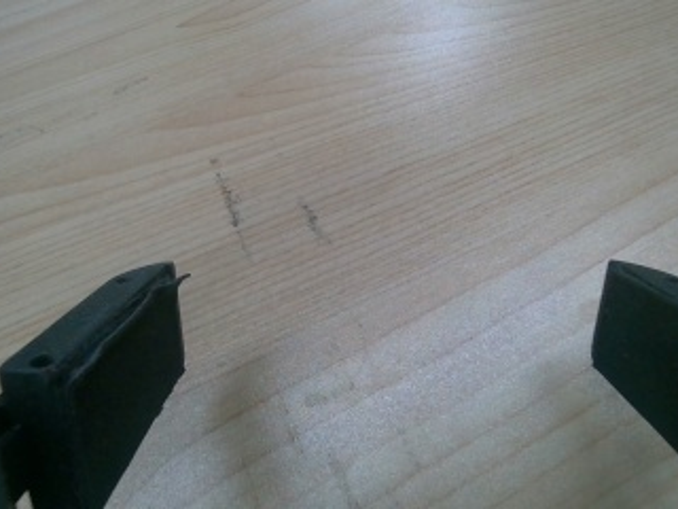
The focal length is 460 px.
nearest pick (the spot at pixel (155, 204), the spot at pixel (395, 306)) = the spot at pixel (395, 306)
the spot at pixel (452, 211) depth value = 135 mm
camera proximity the spot at pixel (191, 391) vs the spot at pixel (210, 141) = the spot at pixel (191, 391)
the spot at pixel (291, 151)–the spot at pixel (155, 204) distance = 47 mm
the spot at pixel (568, 109) distance from lens = 150 mm
the spot at pixel (452, 211) distance from the spot at pixel (191, 391) = 87 mm
depth to the spot at pixel (291, 151) = 152 mm
